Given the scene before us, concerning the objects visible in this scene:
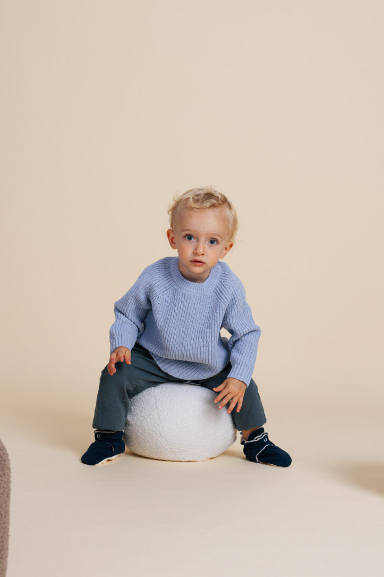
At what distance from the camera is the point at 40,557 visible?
197cm

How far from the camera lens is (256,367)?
4845mm

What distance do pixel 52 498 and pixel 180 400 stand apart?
748 mm

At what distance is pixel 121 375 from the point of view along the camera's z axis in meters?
3.12

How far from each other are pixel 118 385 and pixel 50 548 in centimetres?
112

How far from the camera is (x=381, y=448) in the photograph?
3.37 m

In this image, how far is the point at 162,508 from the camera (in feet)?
7.95

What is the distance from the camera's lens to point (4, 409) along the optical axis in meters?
3.98

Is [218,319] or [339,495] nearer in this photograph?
[339,495]

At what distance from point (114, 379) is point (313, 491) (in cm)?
98

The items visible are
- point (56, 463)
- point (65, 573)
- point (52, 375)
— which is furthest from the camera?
point (52, 375)

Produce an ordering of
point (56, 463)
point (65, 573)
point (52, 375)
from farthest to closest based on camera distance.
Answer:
point (52, 375) > point (56, 463) > point (65, 573)

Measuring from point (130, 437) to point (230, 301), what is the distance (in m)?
0.75

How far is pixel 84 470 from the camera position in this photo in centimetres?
291

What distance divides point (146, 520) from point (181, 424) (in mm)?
744

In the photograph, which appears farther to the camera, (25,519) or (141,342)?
(141,342)

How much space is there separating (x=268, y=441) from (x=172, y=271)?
872 mm

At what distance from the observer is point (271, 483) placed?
278 cm

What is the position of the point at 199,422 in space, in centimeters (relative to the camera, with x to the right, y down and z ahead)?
(3, 57, 304)

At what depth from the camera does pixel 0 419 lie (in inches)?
148

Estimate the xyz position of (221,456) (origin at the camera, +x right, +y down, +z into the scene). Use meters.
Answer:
(0.13, 0.77, 3.25)

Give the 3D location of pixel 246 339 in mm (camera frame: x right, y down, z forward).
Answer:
(247, 228, 3211)

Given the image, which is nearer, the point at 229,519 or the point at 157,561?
the point at 157,561
